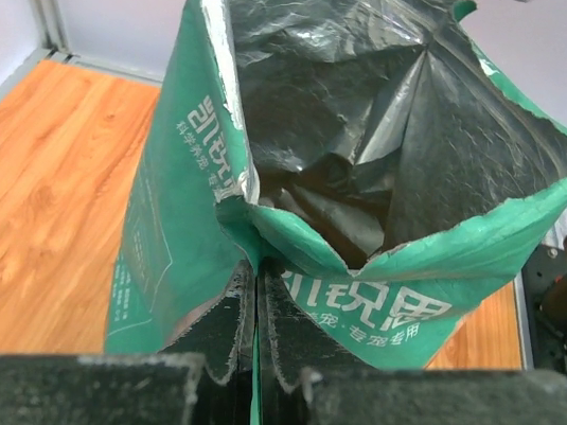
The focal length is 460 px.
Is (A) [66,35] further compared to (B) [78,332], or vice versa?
(A) [66,35]

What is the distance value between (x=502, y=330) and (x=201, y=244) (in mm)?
464

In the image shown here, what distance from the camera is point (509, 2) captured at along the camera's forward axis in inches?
23.05

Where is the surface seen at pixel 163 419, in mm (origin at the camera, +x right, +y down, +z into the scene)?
(-8, 14, 31)

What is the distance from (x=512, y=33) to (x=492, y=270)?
593 millimetres

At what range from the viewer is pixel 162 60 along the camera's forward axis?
75.1cm

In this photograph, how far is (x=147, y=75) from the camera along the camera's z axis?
2.411 feet

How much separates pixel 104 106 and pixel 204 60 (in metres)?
0.566

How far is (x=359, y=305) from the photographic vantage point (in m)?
0.140

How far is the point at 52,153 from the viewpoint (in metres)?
0.573

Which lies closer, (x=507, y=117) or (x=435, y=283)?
(x=435, y=283)

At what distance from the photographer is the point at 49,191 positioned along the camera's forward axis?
534 mm

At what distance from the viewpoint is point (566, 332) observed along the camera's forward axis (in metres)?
0.497

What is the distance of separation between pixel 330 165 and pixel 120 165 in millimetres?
428

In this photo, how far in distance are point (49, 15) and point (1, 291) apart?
18.67 inches

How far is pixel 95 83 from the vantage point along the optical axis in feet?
2.190

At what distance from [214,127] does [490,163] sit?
108mm

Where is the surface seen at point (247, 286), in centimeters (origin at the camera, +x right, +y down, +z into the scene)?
(-1.0, 1.9, 11.9)

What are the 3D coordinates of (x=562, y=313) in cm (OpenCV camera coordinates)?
(29.3, 10.6, 49.2)

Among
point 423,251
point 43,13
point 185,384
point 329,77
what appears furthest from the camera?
point 43,13

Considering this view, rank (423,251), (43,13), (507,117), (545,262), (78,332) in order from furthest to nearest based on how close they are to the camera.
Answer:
1. (43,13)
2. (545,262)
3. (78,332)
4. (507,117)
5. (423,251)

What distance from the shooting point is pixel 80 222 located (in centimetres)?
51.5

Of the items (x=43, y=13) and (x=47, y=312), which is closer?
(x=47, y=312)
